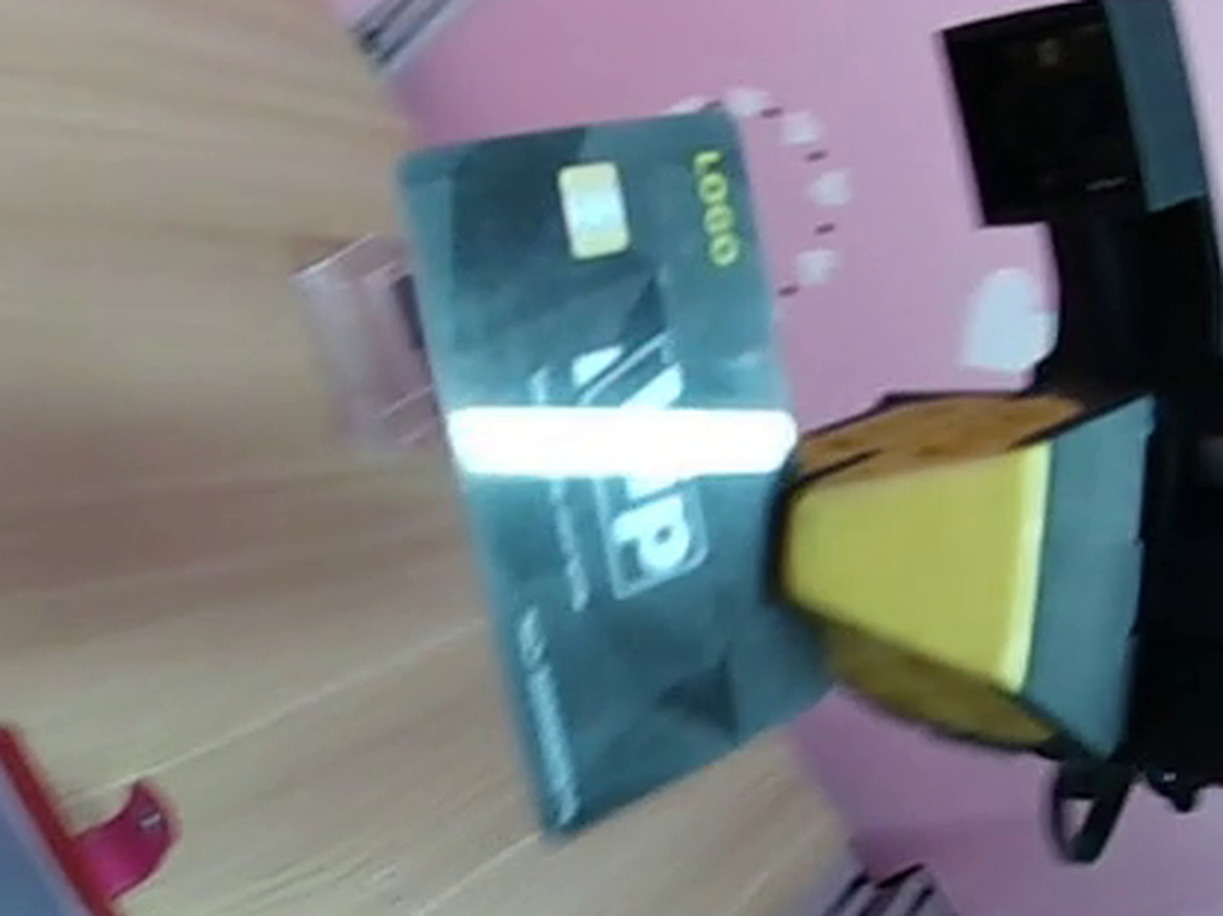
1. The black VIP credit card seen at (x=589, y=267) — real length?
about 0.086 meters
